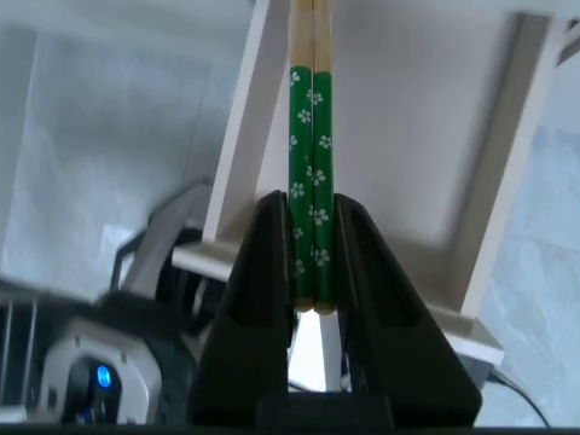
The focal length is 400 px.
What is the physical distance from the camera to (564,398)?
0.958 m

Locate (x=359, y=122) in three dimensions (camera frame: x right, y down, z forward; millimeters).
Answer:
(107, -146, 607)

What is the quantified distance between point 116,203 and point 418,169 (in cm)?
92.4

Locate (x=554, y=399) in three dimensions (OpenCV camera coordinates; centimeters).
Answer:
(64.8, 44.7, 97.3)

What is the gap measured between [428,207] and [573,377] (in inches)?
27.47

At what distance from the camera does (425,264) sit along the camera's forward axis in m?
0.606

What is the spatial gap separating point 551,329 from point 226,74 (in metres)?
1.015

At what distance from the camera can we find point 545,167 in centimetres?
87.8

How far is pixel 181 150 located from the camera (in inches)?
42.53

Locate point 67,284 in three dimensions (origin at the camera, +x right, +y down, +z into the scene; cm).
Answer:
(-74.4, 22.4, 129.0)

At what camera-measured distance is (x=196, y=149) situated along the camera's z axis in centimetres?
106.7

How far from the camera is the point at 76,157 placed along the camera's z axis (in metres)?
1.184

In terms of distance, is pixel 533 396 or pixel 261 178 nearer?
pixel 261 178

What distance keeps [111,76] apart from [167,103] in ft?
0.644

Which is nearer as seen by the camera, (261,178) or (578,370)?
(261,178)

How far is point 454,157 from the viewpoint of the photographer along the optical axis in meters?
0.579

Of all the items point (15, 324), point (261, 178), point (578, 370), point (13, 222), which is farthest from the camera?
point (13, 222)

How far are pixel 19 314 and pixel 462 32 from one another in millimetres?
670

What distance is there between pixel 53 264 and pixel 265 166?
1.020 m

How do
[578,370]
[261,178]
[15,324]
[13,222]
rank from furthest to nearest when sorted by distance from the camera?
[13,222] → [578,370] → [261,178] → [15,324]

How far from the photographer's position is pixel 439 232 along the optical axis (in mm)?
596

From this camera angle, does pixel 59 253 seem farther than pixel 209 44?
Yes

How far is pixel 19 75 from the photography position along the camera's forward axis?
42.68 inches
